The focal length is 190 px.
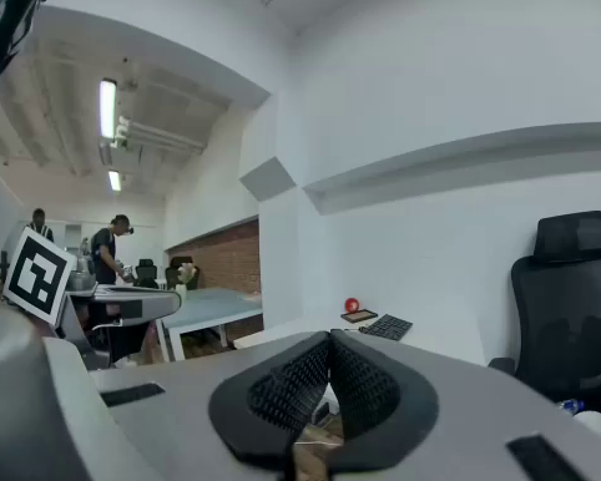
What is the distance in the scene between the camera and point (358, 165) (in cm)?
85.2

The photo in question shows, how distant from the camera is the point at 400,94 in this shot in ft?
2.256

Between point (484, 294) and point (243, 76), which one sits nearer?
point (484, 294)

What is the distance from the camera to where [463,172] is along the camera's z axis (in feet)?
2.081

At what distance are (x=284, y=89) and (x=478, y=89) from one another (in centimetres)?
115.3

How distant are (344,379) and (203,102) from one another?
337.4 centimetres

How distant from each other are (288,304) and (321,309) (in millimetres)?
197

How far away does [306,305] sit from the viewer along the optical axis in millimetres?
1056

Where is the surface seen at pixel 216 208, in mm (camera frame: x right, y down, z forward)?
(-1004, -370, 2172)

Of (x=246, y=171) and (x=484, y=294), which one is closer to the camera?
(x=484, y=294)

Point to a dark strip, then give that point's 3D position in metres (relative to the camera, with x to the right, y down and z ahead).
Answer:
(387, 327), at (0.324, 0.338, 0.639)

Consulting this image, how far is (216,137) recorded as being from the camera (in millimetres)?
2518

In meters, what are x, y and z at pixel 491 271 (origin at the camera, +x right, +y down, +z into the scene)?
(0.786, 0.137, 0.545)

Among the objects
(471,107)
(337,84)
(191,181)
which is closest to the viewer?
(471,107)

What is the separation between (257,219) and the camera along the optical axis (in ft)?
5.872

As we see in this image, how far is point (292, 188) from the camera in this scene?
113.7 cm

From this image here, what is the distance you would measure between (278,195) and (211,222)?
1.395 metres

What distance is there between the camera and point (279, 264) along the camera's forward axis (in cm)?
118.1
